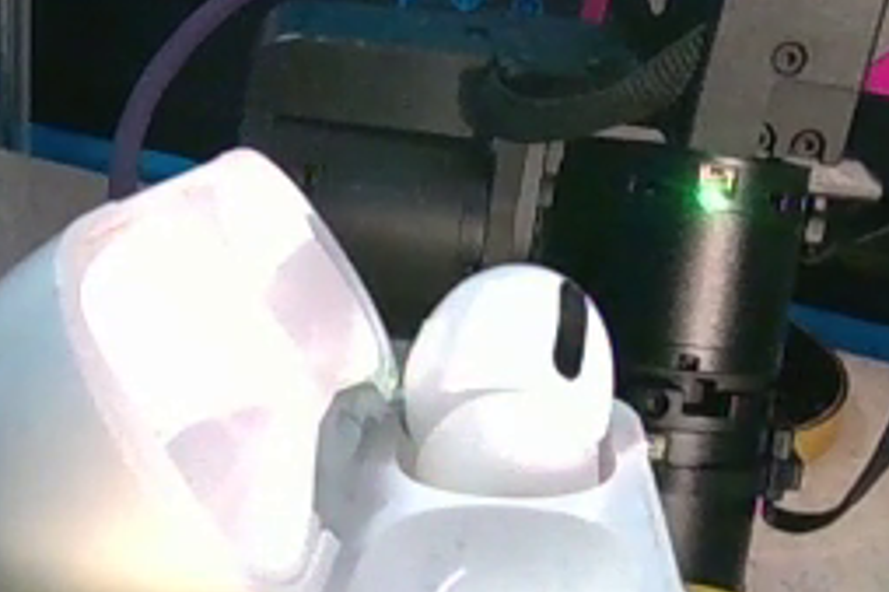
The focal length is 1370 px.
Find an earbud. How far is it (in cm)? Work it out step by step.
Location: (509, 369)
Endpoints: (404, 380), (610, 380)
Span in the image = 610 − 404 = 206 px
Actual span ≈ 1.2 cm
Distance from the camera = focal length × actual span / span in the image = 1370 × 1.2 / 206 = 8.0 cm
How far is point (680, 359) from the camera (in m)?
0.282
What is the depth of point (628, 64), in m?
0.277
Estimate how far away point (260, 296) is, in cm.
8.1
